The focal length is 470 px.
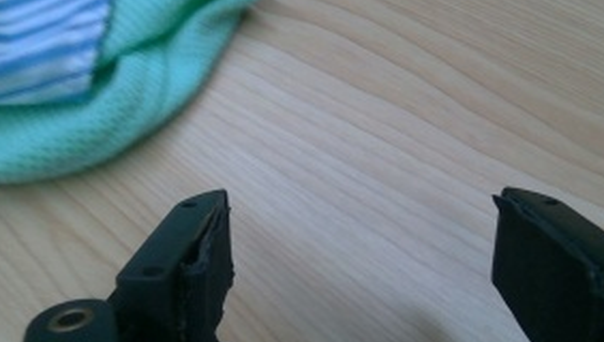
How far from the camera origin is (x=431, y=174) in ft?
0.485

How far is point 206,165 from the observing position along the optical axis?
151 millimetres

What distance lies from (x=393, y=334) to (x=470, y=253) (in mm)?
34

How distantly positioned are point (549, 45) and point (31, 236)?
191 millimetres

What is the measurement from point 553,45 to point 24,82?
0.610 ft

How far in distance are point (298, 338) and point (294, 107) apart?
0.078 m

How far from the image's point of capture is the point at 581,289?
0.222 ft

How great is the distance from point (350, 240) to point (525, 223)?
0.201ft

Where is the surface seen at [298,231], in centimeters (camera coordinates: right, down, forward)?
(-0.1, 1.8, 13.9)

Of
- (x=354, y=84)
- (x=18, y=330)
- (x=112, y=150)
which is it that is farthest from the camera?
(x=354, y=84)

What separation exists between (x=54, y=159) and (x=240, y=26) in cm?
8.4

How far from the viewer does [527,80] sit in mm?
168

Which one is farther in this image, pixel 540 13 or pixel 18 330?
pixel 540 13

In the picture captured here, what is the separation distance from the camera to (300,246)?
13.6 cm

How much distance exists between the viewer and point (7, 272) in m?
0.134

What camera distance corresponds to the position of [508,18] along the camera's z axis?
0.606 feet

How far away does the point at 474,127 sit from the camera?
0.516ft

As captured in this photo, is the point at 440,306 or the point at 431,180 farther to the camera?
the point at 431,180

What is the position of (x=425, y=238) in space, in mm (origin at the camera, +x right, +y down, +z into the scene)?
(37, 20, 137)

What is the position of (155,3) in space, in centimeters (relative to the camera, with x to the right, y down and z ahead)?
(-4.9, -5.6, 16.0)

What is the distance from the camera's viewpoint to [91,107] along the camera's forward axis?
0.145 m

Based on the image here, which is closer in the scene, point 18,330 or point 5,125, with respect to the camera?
point 18,330

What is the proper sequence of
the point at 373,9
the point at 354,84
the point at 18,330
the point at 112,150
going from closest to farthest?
the point at 18,330 → the point at 112,150 → the point at 354,84 → the point at 373,9
